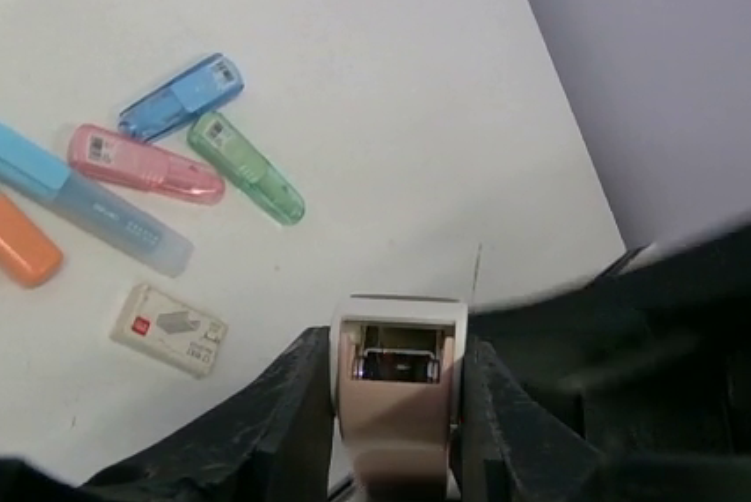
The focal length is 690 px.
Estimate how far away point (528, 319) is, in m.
0.167
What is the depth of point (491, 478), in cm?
3.3
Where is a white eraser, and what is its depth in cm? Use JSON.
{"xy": [176, 333], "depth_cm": 36.1}
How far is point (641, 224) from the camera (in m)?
0.740
